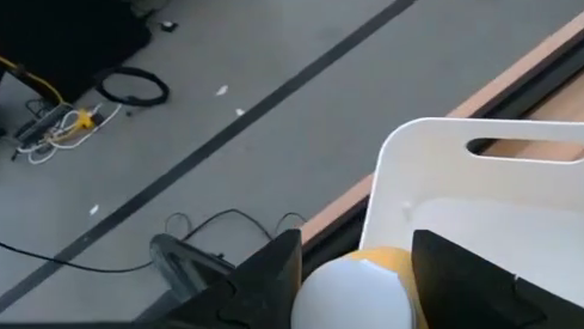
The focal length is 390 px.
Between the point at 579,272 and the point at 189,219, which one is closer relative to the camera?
the point at 579,272

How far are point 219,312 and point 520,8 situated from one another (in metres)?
1.609

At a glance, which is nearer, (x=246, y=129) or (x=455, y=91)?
(x=455, y=91)

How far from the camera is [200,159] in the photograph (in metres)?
1.549

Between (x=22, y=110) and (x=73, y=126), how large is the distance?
0.460 metres

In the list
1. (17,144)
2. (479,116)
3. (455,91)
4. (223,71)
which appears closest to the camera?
(479,116)

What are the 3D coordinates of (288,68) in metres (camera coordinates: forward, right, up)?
(1.614, -0.011, 0.391)

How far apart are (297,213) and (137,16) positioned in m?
1.455

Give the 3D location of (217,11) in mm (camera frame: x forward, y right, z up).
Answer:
(2008, -366, 765)

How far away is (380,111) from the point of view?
4.384 ft

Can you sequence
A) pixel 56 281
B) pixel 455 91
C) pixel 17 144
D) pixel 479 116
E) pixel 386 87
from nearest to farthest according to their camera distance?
1. pixel 479 116
2. pixel 455 91
3. pixel 386 87
4. pixel 56 281
5. pixel 17 144

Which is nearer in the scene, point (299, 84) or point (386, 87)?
point (386, 87)

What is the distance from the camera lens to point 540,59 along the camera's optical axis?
251mm

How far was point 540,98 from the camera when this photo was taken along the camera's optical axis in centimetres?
24.7

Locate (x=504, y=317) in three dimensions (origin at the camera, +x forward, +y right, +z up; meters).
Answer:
(0.058, 0.034, -0.024)

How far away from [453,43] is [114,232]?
4.759ft

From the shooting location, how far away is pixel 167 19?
7.007ft

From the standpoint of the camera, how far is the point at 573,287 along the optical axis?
0.645ft

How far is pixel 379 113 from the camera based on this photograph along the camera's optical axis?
52.59 inches

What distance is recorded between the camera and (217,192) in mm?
1436

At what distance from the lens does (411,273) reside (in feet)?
0.320

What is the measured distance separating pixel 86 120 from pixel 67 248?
0.630 meters

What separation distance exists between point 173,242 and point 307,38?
1.502 m
